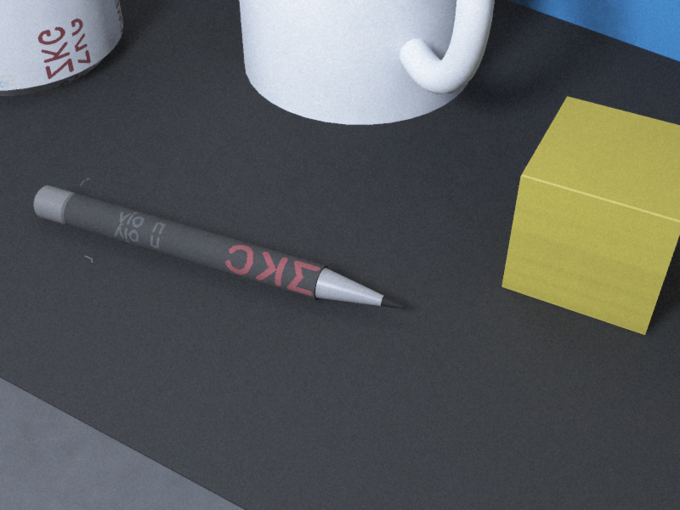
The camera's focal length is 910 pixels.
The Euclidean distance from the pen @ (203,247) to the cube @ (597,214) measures 102 mm.
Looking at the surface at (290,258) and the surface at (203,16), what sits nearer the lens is the surface at (290,258).
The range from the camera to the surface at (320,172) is 280 mm.
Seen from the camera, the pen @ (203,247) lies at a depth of 243 mm.
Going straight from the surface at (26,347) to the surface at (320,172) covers 101 mm.
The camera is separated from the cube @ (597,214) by 215 mm.
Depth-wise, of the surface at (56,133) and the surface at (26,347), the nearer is the surface at (26,347).
